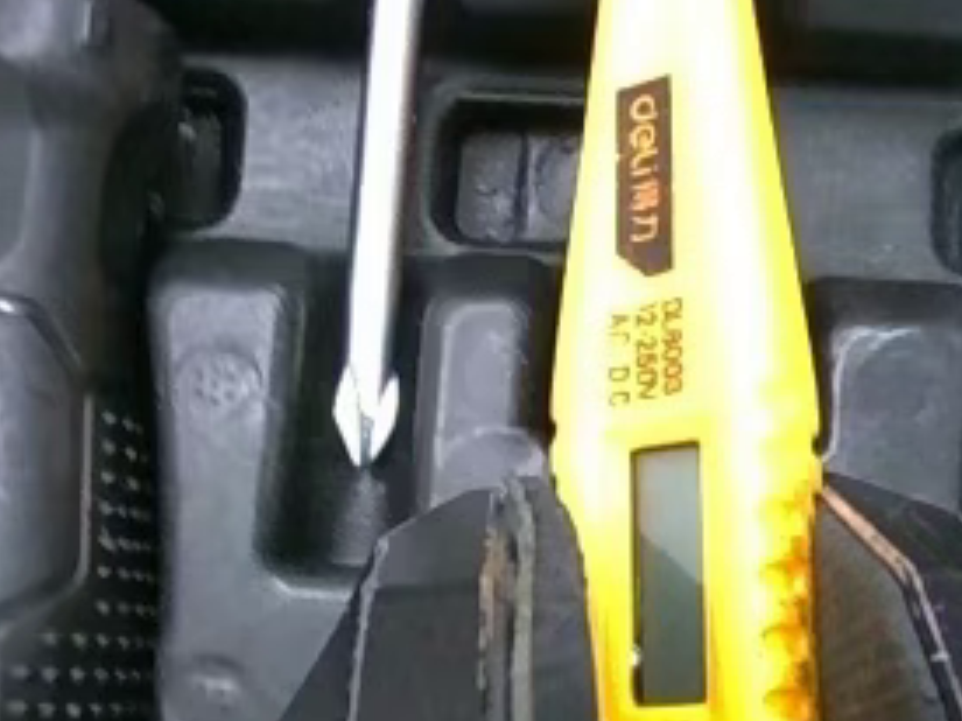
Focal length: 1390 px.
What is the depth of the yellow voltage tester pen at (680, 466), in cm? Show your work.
Real size ≈ 1.8 cm
Opposite edges: (558, 472), (816, 461)
Size in pixels = sqrt((816 - 558)^2 + (472 - 461)^2) = 258 px
Distance from the camera = focal length * real size / size in pixels = 1390 * 1.8 / 258 = 9.7 cm
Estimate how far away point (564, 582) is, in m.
0.08
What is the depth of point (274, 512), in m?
0.11
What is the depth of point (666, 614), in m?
0.09
